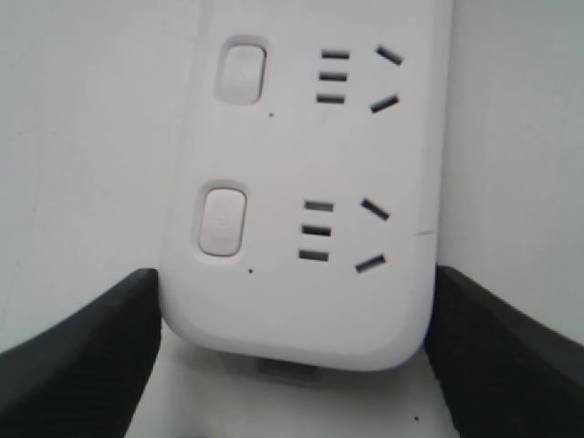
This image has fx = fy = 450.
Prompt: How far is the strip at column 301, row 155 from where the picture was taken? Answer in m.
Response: Approximately 0.112 m

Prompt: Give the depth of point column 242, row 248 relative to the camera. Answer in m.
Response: Approximately 0.109 m

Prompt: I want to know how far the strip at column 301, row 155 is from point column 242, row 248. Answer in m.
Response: Approximately 0.027 m

